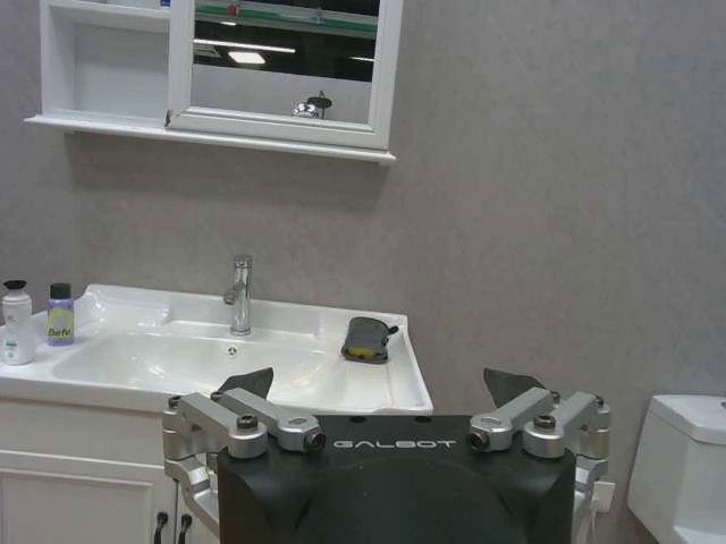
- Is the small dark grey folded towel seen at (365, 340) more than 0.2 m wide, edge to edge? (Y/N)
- N
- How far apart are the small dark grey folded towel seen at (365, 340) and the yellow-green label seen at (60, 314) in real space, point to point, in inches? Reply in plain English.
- Between the small dark grey folded towel seen at (365, 340) and the yellow-green label seen at (60, 314), the distance is 24.1 in.
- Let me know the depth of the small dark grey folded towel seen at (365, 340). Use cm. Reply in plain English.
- The small dark grey folded towel seen at (365, 340) sits 98.0 cm from the camera.
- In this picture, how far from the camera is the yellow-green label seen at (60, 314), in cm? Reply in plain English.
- The yellow-green label seen at (60, 314) has a depth from the camera of 85.4 cm.
